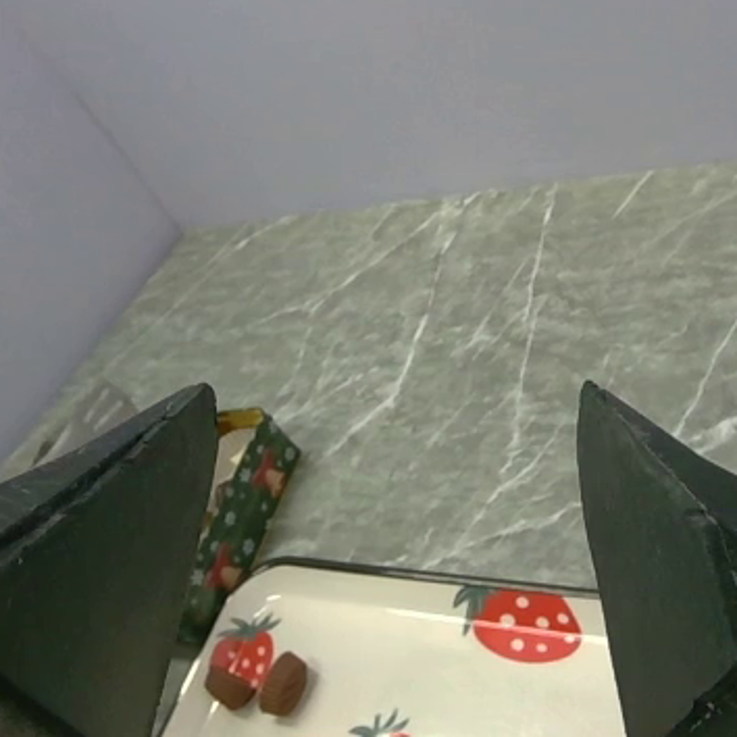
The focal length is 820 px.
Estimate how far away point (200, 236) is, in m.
1.048
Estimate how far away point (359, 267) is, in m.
0.824
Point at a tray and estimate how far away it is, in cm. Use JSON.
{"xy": [511, 729], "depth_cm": 42.7}
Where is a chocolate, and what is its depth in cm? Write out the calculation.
Position in the image: (288, 677)
Edges: (271, 712), (298, 658)
Size in pixels = √((298 - 271)² + (712 - 658)²) = 60 px
Physical size ≈ 3.4 cm
Distance = focal length · physical size / size in pixels = 820 · 3.4 / 60 = 46.5 cm
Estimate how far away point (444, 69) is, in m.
0.736
